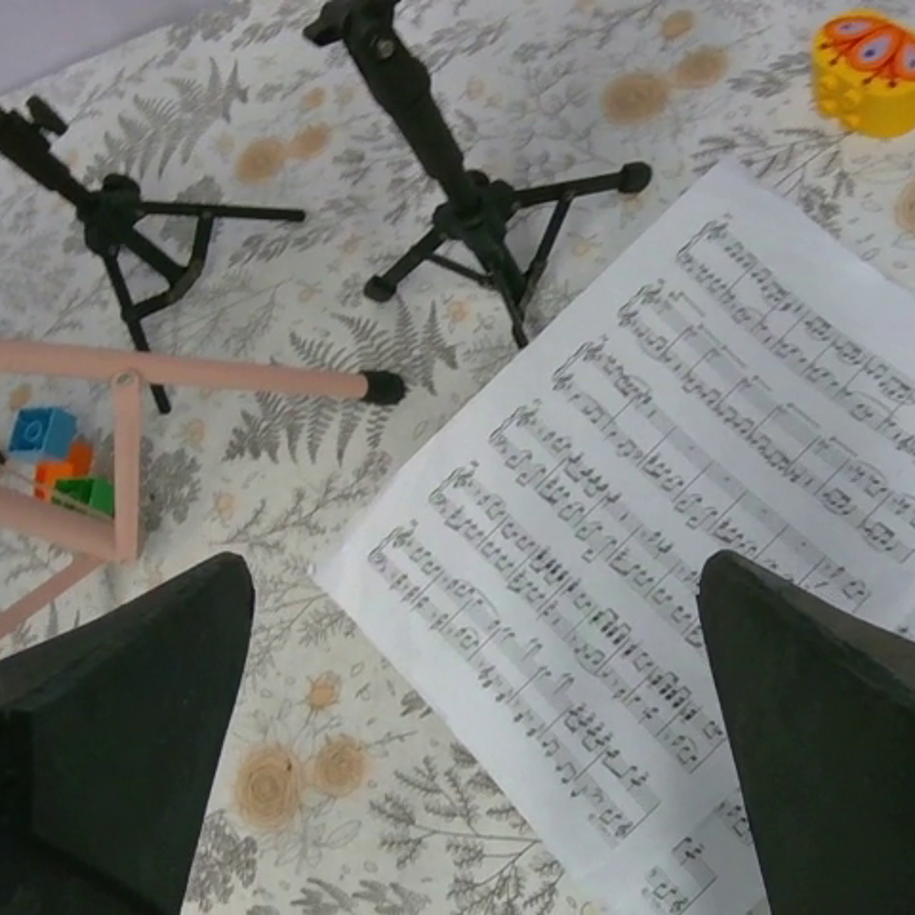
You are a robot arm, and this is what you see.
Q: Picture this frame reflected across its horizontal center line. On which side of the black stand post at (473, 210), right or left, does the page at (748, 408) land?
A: right
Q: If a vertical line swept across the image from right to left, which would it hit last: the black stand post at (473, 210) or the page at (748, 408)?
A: the black stand post
